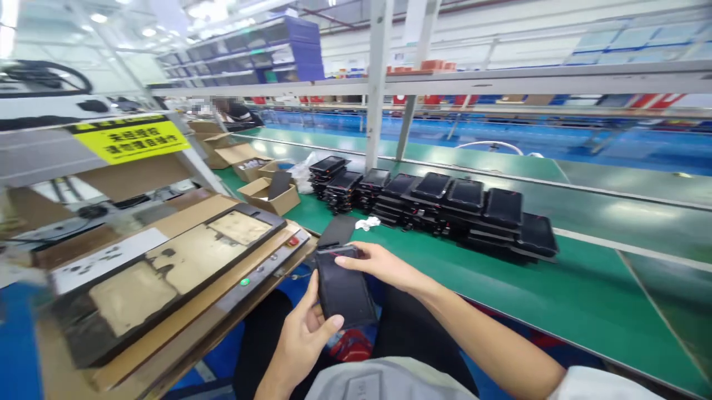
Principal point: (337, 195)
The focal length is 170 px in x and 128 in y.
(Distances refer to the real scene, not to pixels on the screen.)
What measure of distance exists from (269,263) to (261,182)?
1.516ft

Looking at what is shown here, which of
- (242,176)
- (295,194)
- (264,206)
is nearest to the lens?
(264,206)

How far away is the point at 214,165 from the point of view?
115.0 cm

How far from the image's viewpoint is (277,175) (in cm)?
73.9

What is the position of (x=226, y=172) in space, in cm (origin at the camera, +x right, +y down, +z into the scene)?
(-77.2, -21.3, 121.3)

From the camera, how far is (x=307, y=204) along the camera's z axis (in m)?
0.824

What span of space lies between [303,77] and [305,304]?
41.24 inches

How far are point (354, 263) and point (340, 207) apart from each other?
405 mm

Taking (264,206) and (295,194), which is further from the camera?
(295,194)

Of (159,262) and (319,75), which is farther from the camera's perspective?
(319,75)

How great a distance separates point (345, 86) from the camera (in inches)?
24.30

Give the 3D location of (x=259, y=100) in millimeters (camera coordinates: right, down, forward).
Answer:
(-2332, -3810, 5228)

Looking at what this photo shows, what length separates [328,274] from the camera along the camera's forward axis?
306 millimetres

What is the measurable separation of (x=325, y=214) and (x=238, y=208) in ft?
1.074

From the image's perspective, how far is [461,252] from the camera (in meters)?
0.562

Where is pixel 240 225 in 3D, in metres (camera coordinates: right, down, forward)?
(-0.273, 0.111, 0.490)

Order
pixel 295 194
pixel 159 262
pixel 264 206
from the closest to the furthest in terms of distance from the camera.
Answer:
pixel 159 262
pixel 264 206
pixel 295 194

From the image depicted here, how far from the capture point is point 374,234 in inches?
24.70

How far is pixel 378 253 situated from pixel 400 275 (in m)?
0.052

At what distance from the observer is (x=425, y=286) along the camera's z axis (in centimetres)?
26.3

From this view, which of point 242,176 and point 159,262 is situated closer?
point 159,262

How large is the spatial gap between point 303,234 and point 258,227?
150 millimetres

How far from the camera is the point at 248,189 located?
0.723 metres
